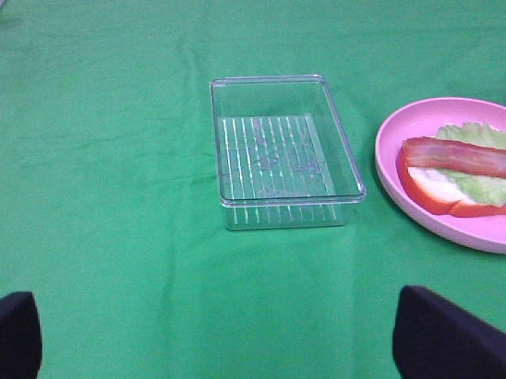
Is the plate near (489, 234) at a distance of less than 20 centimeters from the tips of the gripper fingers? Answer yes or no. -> no
